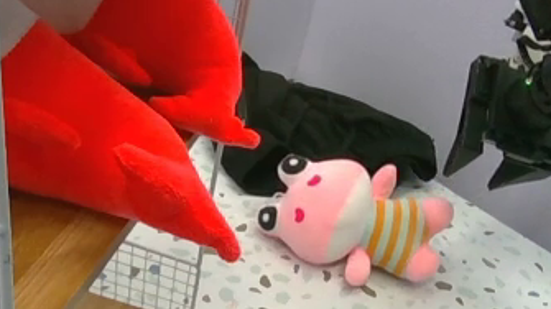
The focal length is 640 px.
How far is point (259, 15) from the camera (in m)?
1.024
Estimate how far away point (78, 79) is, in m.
0.263
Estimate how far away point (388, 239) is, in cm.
67.9
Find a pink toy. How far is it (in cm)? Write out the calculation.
Location: (334, 212)
Opposite edges: (282, 180), (437, 258)
Size in the image = √((437 − 282)² + (258 − 180)²) = 174 px
Real size ≈ 19.0 cm
Distance from the camera = focal length × real size ÷ size in the image = 640 × 19.0 ÷ 174 = 69.9 cm
